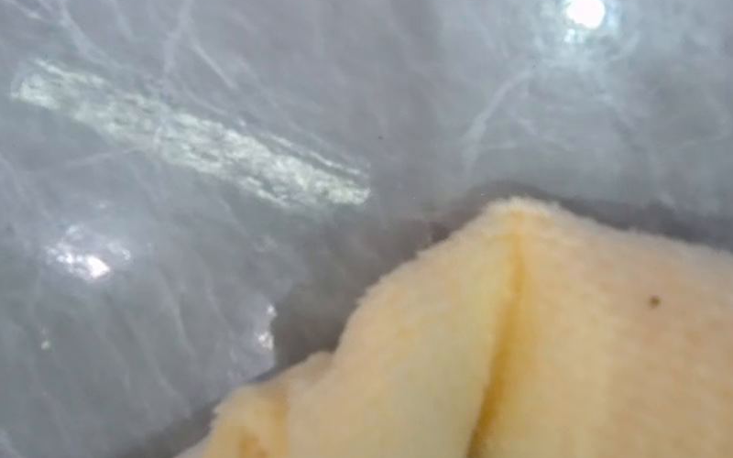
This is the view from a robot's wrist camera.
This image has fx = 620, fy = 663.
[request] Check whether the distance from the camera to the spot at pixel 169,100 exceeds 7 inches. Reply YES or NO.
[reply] NO.
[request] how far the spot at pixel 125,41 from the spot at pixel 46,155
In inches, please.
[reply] The straight-line distance between the spot at pixel 125,41 and the spot at pixel 46,155 is 0.8 inches.
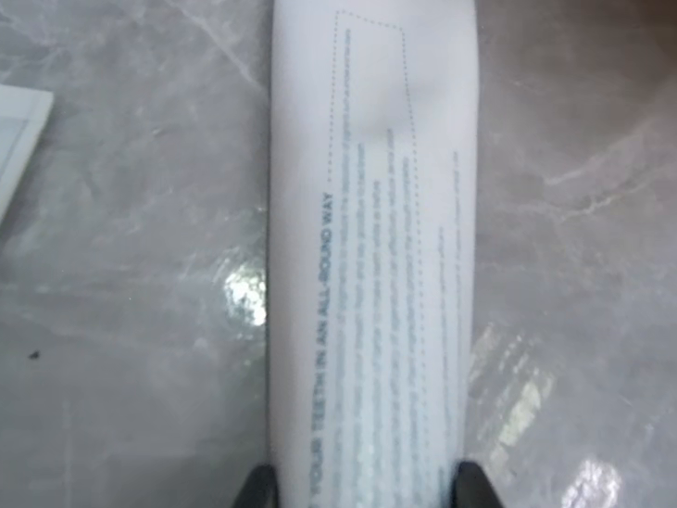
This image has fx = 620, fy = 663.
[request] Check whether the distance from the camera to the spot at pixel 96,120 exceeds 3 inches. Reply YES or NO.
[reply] YES.
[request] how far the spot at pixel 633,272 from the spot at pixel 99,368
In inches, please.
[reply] The straight-line distance between the spot at pixel 633,272 and the spot at pixel 99,368 is 4.1 inches.
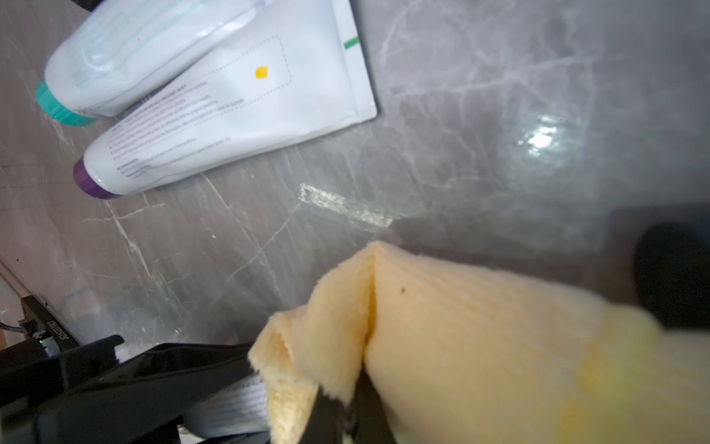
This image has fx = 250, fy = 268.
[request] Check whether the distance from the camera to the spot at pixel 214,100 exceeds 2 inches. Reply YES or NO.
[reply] YES.
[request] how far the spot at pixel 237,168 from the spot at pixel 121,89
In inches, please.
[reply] The straight-line distance between the spot at pixel 237,168 and the spot at pixel 121,89 is 2.8 inches.
